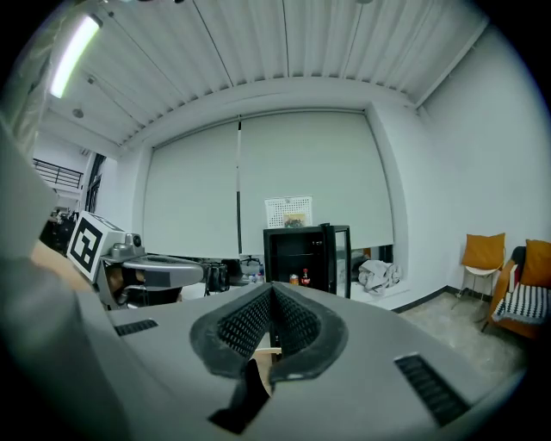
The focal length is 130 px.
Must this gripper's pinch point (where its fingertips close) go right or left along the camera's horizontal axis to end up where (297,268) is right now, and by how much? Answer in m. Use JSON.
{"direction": "right", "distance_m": 0.166}

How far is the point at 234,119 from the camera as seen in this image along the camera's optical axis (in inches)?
58.19

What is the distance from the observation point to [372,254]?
142.1 cm

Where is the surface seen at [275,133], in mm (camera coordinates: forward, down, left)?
(1414, -1010, -25)

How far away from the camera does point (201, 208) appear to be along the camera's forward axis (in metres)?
1.44

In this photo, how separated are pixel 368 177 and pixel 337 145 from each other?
49.8 centimetres

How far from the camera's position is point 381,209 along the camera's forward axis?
1.19 metres

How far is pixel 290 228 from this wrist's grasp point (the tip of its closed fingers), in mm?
643

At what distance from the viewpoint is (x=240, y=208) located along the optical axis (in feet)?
4.52

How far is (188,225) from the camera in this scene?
1.45m

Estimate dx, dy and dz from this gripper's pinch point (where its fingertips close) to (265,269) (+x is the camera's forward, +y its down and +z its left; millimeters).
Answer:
(627, 253, 41)

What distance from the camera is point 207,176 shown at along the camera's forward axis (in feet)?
4.83

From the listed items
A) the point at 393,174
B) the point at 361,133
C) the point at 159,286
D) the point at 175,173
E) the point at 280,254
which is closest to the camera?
the point at 159,286

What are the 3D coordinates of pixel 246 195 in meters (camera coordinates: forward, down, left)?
(1.384, -0.237, 0.294)

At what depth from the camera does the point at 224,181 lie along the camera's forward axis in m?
1.43

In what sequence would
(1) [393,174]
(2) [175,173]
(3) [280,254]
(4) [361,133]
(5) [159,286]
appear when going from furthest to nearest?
(2) [175,173] → (4) [361,133] → (1) [393,174] → (3) [280,254] → (5) [159,286]

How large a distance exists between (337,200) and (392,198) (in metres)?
0.67

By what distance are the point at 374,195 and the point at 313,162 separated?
0.76 metres

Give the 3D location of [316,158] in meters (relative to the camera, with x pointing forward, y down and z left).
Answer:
(1.326, -0.638, -0.467)

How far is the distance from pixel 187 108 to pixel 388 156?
2576 mm

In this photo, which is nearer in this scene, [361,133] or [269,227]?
[269,227]

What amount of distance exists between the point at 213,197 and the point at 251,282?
1.02 metres

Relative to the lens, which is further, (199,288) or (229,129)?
(229,129)

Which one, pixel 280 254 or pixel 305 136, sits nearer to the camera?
pixel 280 254

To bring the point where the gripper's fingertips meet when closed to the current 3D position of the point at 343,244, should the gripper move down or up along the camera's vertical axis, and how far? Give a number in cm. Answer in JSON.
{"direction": "down", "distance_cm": 13.5}

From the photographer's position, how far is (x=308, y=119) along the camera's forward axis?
1.39 meters

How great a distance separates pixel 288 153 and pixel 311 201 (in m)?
0.79
